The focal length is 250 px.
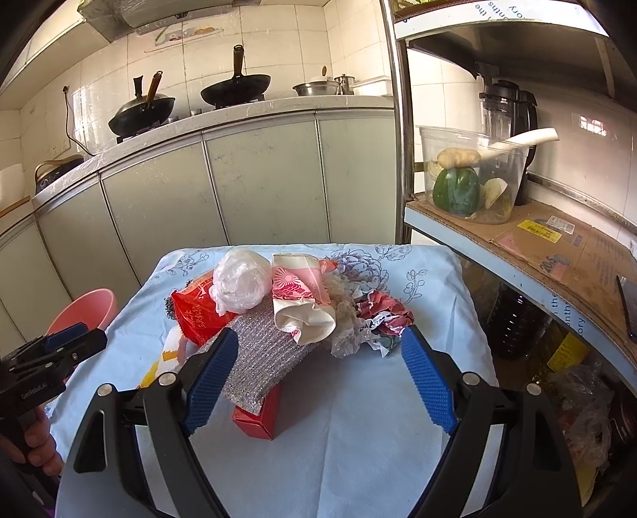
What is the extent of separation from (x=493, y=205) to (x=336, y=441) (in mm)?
432

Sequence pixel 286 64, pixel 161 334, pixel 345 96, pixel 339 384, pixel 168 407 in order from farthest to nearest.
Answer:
1. pixel 286 64
2. pixel 345 96
3. pixel 161 334
4. pixel 339 384
5. pixel 168 407

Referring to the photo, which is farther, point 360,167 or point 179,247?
point 360,167

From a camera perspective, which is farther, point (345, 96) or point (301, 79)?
point (301, 79)

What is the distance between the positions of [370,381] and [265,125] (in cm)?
80.3

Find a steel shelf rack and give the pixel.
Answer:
(493, 258)

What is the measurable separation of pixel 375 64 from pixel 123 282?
4.716ft

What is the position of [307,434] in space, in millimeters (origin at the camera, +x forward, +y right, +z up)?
(167, -10, -142)

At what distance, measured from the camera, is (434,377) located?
7.7 centimetres

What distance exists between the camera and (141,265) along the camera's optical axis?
743mm

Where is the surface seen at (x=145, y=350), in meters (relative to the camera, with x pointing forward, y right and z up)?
(0.249, -0.229, -0.116)

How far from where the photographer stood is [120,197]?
0.610 meters

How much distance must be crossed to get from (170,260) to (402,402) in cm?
47.2

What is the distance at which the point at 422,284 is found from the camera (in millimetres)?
299

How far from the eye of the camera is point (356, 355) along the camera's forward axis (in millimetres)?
233

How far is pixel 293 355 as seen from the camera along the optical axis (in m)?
0.185

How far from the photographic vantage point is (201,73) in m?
0.914

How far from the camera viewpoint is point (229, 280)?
0.209 meters
